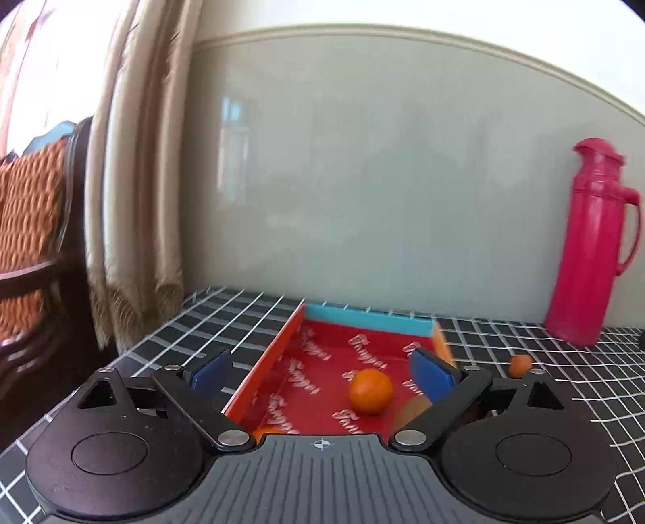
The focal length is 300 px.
Check if the spot at [581, 305] is closer to camera than the shallow red box at pixel [278, 363]. Answer yes or no.
No.
Check if the small mandarin at pixel [520, 365] is closer to camera than the spot at [206, 163]. Answer yes or no.
Yes.
Check if the spot at [361, 417] is closer to camera than the spot at [365, 235]. Answer yes or no.
Yes.
Check if the spot at [467, 466] is closer to camera than the spot at [304, 57]. Answer yes or no.
Yes.
If you measured straight from the shallow red box at pixel [278, 363] to the spot at [361, 417] with a ruler, what would you get?
Roughly 3.8 in.
Estimate how far from the lens the spot at [357, 258] is.
Roughly 22.1 in.
What is the Euclidean distance between the spot at [467, 466] and the small mandarin at pixel [520, 365]?
Roughly 14.1 in.
